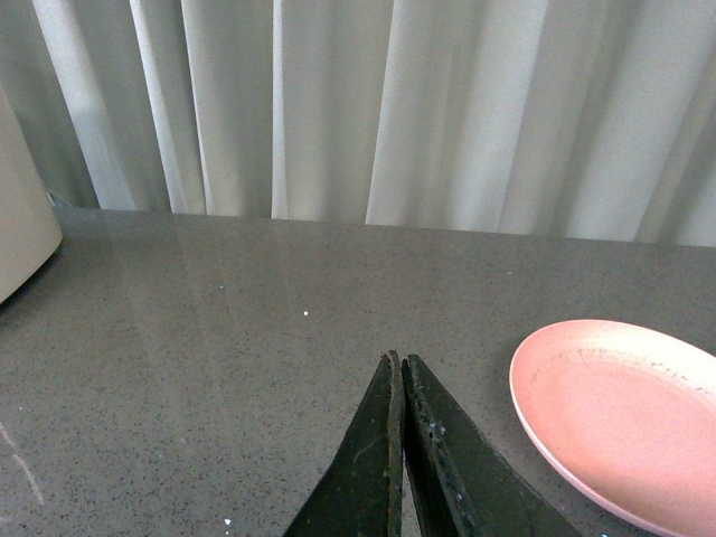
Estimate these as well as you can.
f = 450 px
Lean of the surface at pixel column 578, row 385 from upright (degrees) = 87°
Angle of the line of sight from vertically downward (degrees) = 60°
